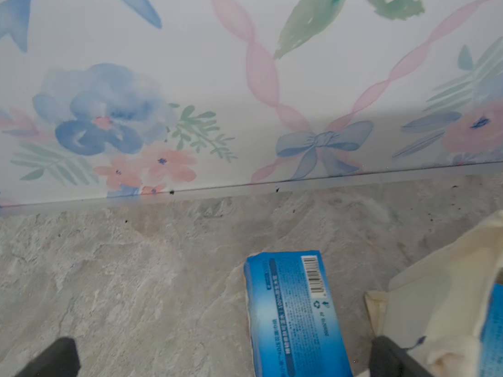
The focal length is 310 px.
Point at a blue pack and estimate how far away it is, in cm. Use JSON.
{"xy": [299, 351], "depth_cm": 31.3}
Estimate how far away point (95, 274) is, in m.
0.41
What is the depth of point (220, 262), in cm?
42.6
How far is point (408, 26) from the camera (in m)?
0.33
